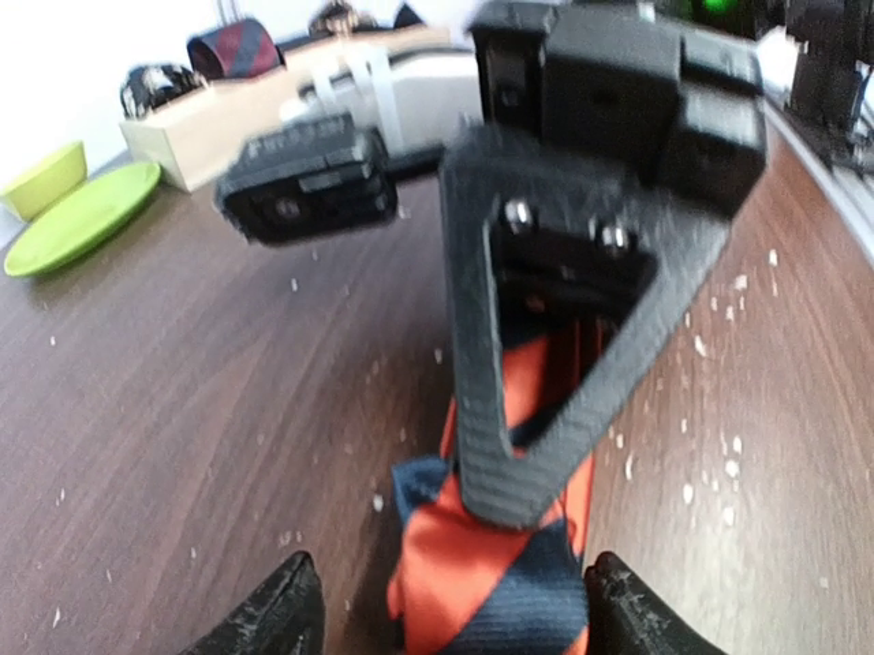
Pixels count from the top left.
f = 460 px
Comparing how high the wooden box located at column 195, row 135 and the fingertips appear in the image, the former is higher.
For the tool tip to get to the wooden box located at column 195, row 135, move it 185 mm to the left, 108 mm up and 245 mm forward.
